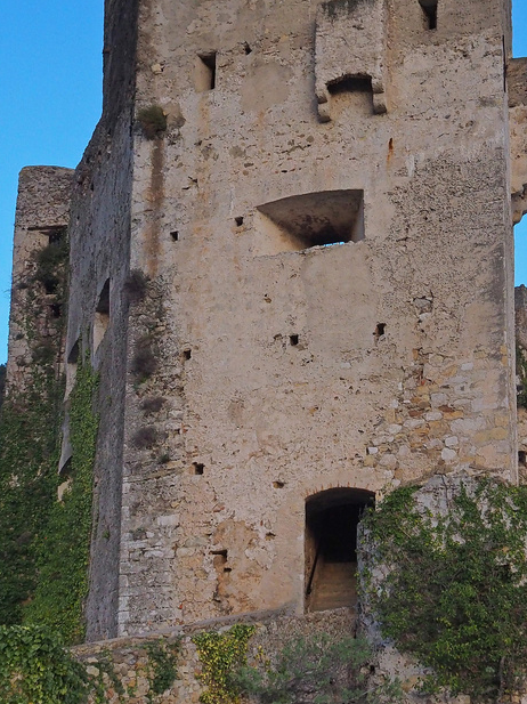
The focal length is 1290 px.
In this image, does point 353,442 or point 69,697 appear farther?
point 353,442

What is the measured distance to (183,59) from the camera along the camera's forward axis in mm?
17216

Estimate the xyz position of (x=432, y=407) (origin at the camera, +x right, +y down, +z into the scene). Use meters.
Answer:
(1.89, 0.62, 14.41)

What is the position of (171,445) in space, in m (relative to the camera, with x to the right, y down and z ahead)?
(-1.11, 1.12, 15.77)

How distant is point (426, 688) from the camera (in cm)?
1219

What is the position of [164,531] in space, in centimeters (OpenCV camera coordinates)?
(-116, 210, 1546)

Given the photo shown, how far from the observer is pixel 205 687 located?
1196 cm

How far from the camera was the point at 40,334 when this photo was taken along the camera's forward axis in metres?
22.3

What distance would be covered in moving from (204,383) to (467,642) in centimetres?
511

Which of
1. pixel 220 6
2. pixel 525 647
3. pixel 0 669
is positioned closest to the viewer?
pixel 0 669

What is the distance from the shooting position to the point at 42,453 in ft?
68.7

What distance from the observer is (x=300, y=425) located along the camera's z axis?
1501 centimetres

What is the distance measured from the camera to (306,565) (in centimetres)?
1489

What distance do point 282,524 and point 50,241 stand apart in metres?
9.90

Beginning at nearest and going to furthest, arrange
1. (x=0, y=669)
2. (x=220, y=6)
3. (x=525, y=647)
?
(x=0, y=669), (x=525, y=647), (x=220, y=6)

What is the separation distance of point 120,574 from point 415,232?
17.6ft

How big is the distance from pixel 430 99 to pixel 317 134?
58.7 inches

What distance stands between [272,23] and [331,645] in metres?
8.32

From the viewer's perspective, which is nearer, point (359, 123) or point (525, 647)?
point (525, 647)

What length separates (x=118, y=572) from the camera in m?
15.7

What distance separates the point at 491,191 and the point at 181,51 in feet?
16.3

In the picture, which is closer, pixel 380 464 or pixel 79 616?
pixel 380 464

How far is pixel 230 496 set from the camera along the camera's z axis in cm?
1522
